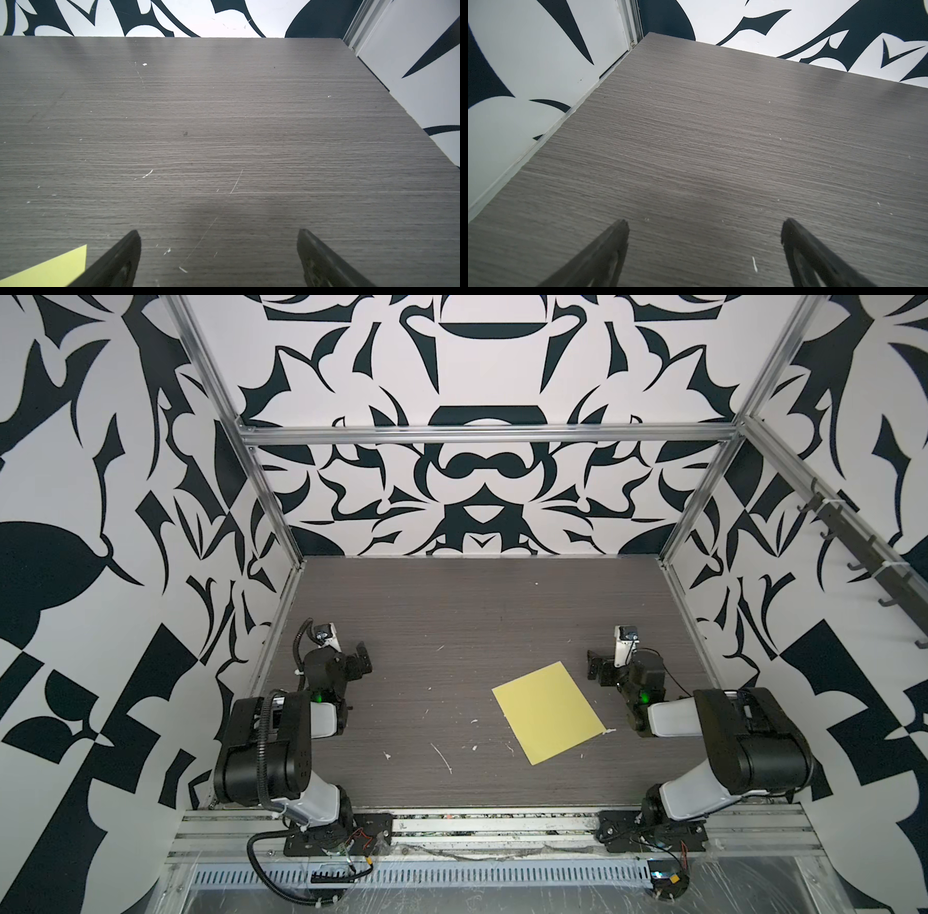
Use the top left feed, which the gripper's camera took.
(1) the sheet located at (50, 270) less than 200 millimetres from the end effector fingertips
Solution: Yes.
